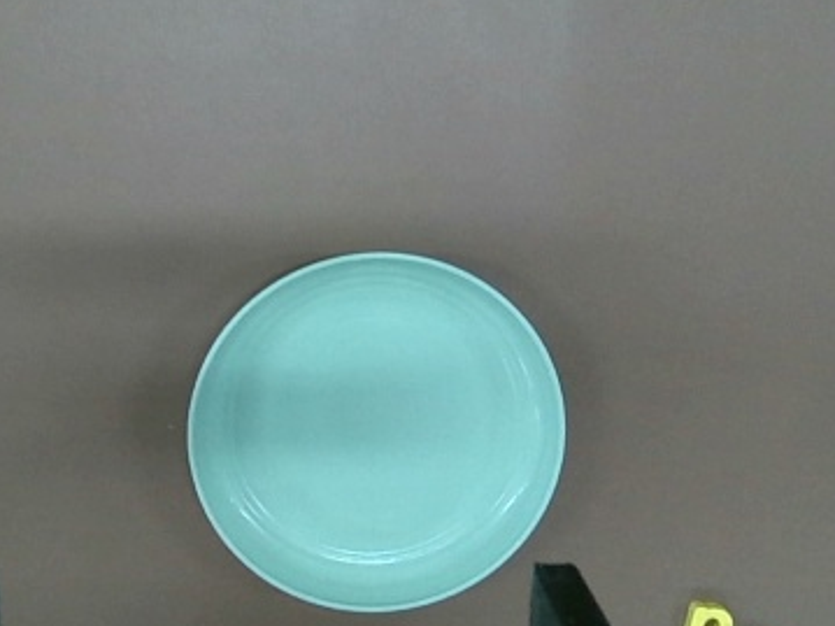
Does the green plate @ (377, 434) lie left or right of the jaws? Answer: Right.
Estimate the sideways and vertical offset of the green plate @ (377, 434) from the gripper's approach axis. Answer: 0.040m to the right; 0.071m down.
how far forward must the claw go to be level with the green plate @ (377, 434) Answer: 0.325m.
